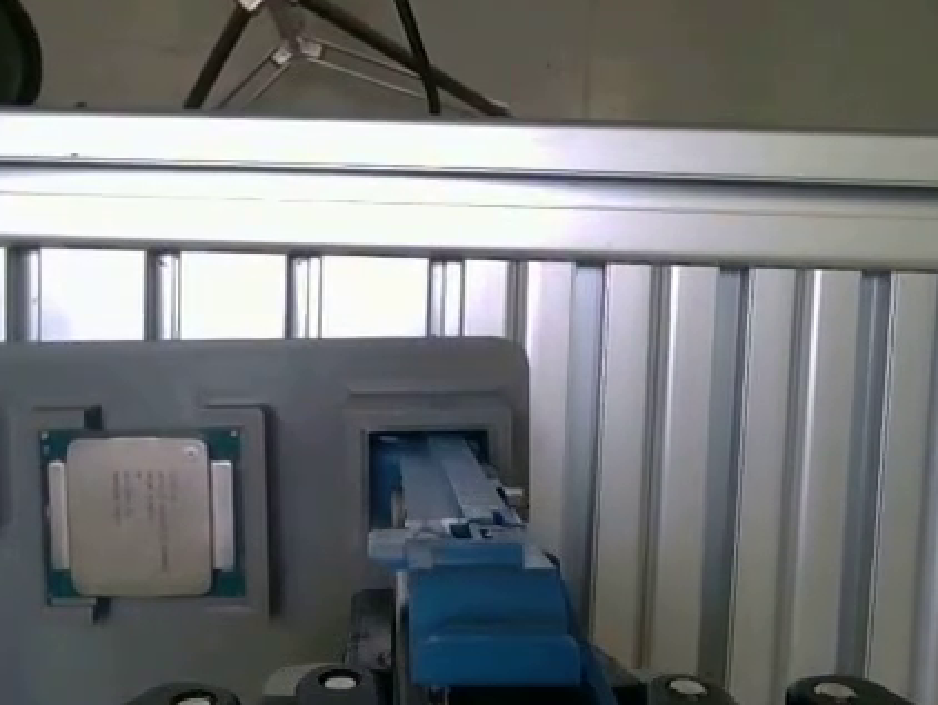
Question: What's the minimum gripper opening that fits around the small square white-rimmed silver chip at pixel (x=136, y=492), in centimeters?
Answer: 3.7 cm

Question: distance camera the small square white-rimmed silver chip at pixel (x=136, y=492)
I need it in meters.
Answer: 0.227 m

